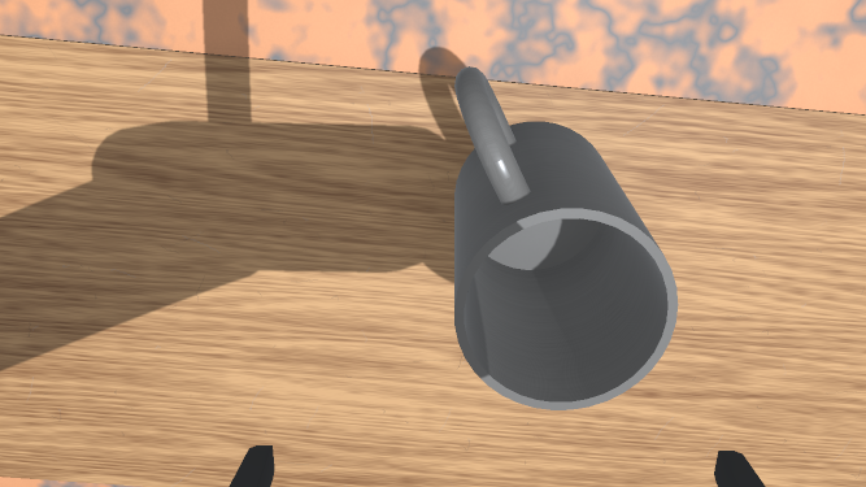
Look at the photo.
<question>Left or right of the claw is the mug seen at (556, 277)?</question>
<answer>right</answer>
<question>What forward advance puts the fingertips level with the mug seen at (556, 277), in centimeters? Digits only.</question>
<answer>19.8</answer>
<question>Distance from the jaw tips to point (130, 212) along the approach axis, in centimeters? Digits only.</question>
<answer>21.5</answer>
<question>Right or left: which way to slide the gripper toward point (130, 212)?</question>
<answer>left</answer>
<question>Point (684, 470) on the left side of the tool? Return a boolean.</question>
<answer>false</answer>
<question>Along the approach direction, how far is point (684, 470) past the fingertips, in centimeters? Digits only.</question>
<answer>21.3</answer>
